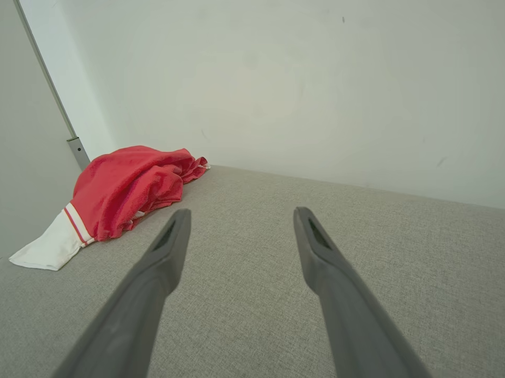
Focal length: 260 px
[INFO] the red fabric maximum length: 21.0 cm
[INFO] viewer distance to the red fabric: 39.5 cm
